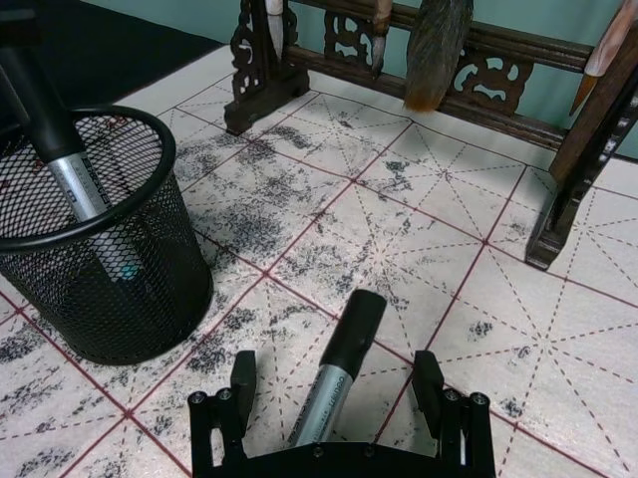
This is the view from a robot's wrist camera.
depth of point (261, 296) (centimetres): 22.5
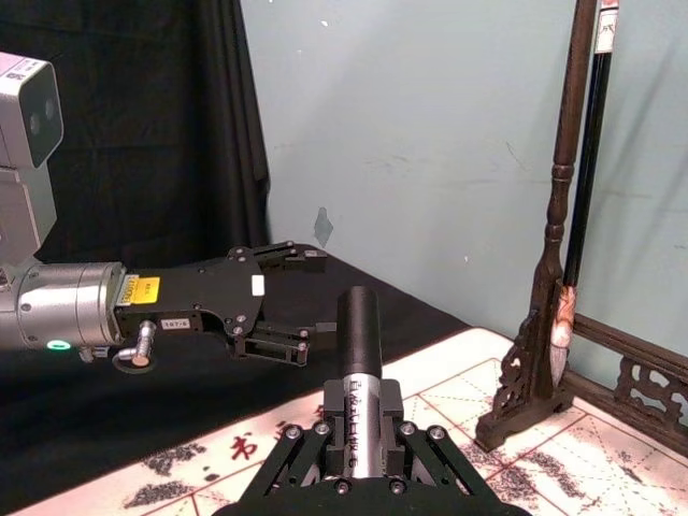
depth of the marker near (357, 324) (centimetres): 17.3
